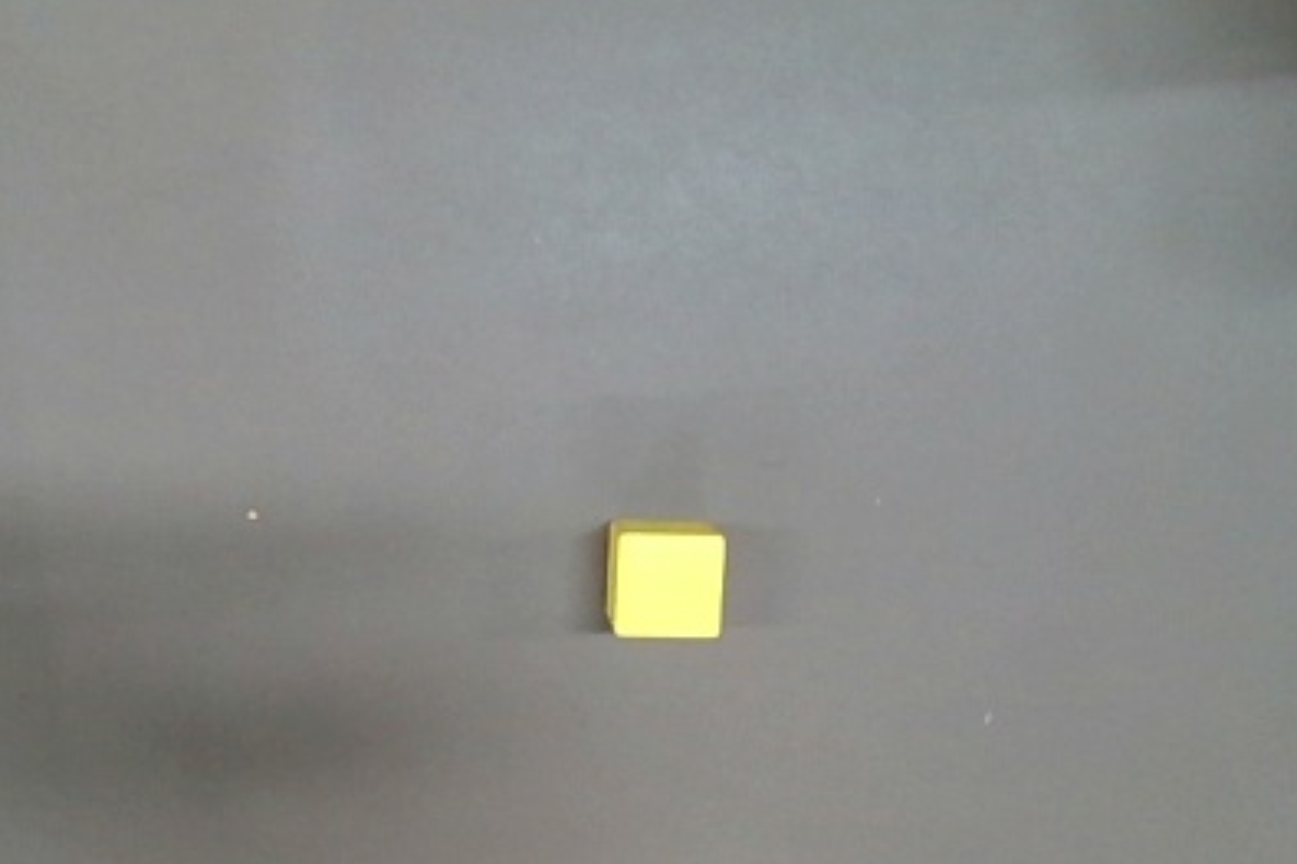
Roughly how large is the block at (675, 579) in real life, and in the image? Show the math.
Actual size ~ 5.5 cm
Endpoints: (605, 579), (724, 579)
Size in the image = 724 - 605 = 119 px
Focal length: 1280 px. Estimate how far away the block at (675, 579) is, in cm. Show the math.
Depth = focal length * actual size / size in the image = 1280 * 5.5 / 119 = 59.2 cm
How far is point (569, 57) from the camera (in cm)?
59.3
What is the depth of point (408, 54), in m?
0.593
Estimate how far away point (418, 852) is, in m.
0.673
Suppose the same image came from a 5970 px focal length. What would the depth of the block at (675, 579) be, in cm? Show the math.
Depth = focal length * actual size / size in the image = 5970 * 5.5 / 119 = 275.9 cm
